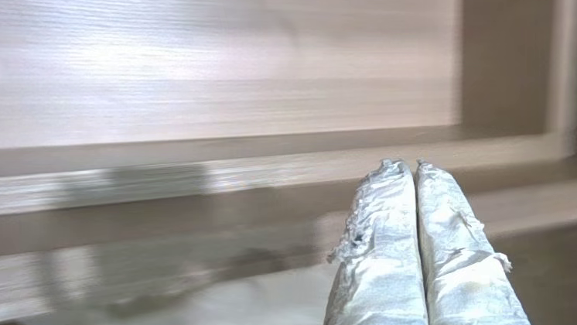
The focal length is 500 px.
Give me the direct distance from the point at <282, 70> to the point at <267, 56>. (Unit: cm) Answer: Straight line: 1.6 centimetres.
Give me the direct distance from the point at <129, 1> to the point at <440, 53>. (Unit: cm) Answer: Straight line: 26.7 centimetres.
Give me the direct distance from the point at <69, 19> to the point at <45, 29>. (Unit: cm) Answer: Straight line: 1.7 centimetres.
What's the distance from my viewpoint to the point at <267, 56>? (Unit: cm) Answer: Roughly 41.5 centimetres.
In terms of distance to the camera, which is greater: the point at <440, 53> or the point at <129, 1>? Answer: The point at <440, 53> is deeper.
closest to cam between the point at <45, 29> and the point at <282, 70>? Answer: the point at <45, 29>
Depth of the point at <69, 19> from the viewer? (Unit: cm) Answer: Maybe 36.9 centimetres.
